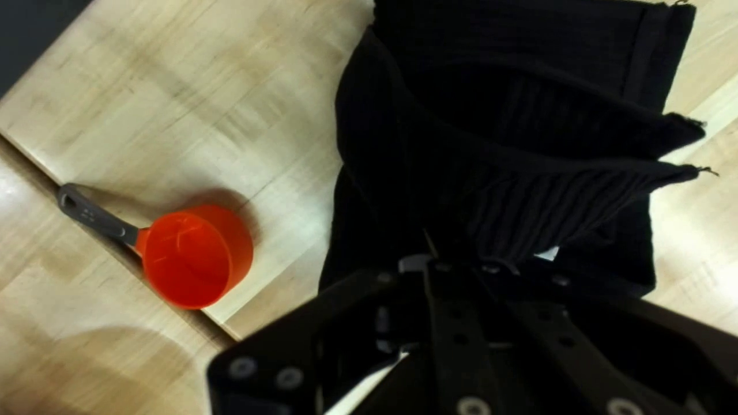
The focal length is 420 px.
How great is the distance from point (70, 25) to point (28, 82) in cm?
4.6

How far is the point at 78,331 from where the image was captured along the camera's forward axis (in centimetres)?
31.0

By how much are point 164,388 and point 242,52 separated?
0.257m

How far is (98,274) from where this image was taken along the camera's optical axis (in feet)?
0.984

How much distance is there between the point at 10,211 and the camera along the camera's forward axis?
0.933 ft

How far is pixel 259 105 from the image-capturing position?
278mm

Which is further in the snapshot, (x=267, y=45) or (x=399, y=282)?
(x=267, y=45)

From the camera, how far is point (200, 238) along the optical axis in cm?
29.5

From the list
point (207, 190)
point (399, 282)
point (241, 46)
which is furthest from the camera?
point (207, 190)

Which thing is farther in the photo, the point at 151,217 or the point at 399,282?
the point at 151,217

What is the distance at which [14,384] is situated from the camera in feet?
1.037

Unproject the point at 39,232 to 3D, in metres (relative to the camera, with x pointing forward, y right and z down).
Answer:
(0.289, -0.226, 0.016)

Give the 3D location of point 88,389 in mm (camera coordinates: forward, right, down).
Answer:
(322, -215, 138)

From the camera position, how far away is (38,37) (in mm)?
258

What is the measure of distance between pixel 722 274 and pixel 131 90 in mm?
456

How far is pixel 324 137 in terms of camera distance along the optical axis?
28.6 centimetres

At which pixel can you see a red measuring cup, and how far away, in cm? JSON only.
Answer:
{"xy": [196, 257], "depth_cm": 29.4}

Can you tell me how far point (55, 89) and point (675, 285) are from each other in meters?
0.468
